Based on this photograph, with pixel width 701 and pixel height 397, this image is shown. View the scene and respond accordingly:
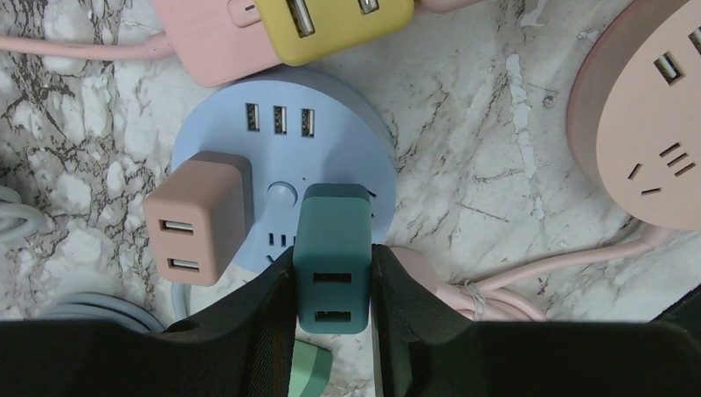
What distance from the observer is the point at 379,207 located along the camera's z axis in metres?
0.178

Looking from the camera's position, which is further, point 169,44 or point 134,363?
point 169,44

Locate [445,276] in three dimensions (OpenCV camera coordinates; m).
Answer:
(0.059, 0.048, 0.232)

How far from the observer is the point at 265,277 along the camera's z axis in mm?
106

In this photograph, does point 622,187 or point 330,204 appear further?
point 622,187

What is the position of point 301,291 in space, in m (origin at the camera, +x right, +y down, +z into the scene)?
(-0.016, 0.031, 0.127)

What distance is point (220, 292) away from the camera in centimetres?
25.9

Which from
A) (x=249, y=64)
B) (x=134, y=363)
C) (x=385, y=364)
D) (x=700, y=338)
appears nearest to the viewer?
(x=134, y=363)

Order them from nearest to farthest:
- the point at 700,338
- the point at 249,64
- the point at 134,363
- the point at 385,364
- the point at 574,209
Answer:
the point at 134,363, the point at 385,364, the point at 249,64, the point at 574,209, the point at 700,338

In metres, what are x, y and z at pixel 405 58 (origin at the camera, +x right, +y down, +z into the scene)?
(0.025, -0.063, 0.172)

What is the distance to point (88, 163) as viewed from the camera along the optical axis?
0.217 metres

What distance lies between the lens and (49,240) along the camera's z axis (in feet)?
0.820

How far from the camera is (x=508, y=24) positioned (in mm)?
161

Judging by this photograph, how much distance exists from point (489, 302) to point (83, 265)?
269mm

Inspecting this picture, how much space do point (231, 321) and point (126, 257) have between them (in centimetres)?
21.7

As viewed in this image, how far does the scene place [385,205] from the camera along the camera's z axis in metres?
0.177

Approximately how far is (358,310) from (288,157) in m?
0.077

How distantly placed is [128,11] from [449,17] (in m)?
0.145

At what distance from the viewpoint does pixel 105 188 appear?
225 millimetres

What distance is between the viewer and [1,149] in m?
0.219

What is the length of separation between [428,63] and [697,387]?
16.1 cm

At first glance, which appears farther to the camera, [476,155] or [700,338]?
[700,338]

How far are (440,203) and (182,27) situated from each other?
0.146m
